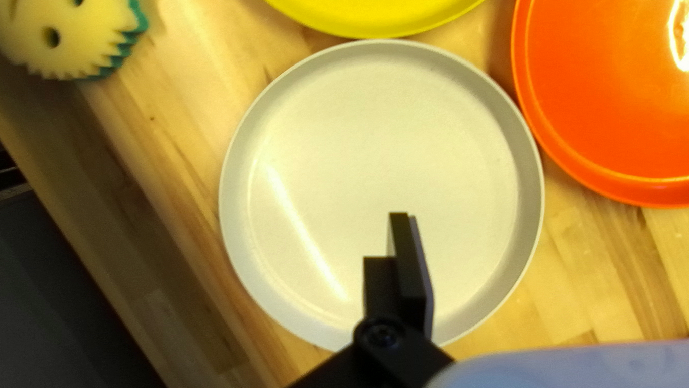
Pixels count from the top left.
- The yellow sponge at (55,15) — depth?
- 15.1 inches
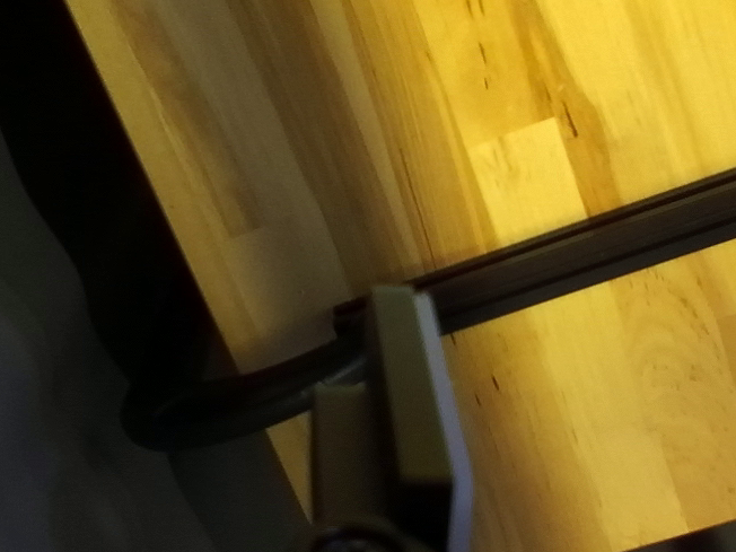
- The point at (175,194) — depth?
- 18.6 inches
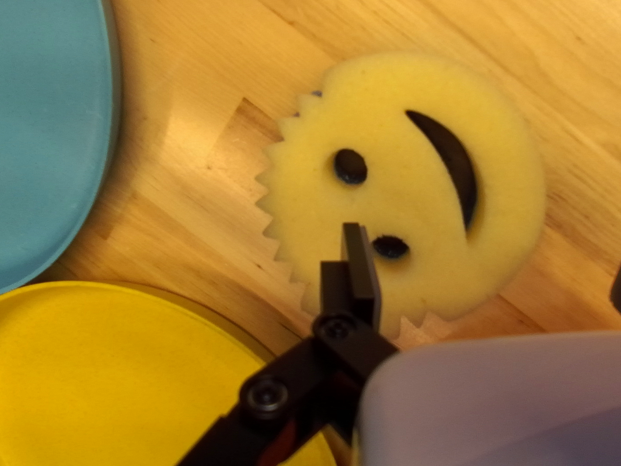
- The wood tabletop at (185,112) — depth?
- 8.2 inches
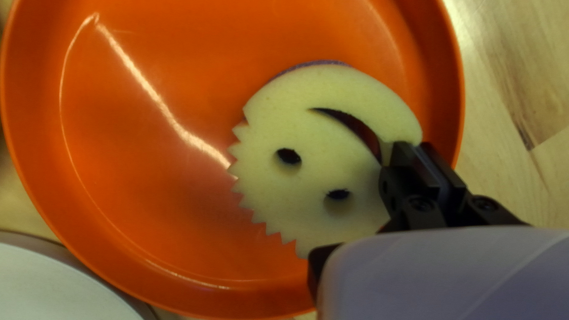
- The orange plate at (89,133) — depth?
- 7.6 inches
